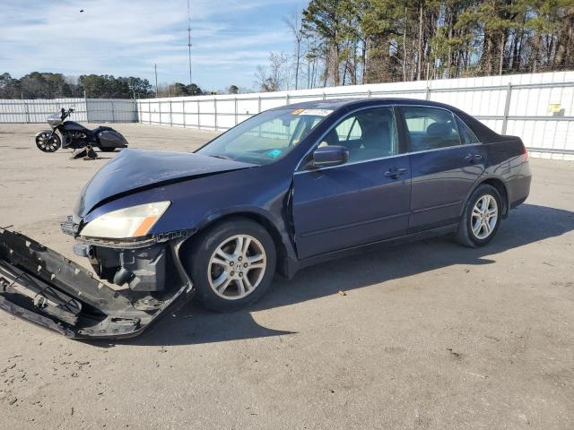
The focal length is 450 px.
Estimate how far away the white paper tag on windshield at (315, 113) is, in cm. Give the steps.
Endpoints: (292, 113), (331, 112)
Actual size ≈ 35.7 cm
Apparent size = √((331 − 292)² + (113 − 112)²) = 39 px
Distance = focal length × actual size / apparent size = 450 × 35.7 / 39 = 411.9 cm
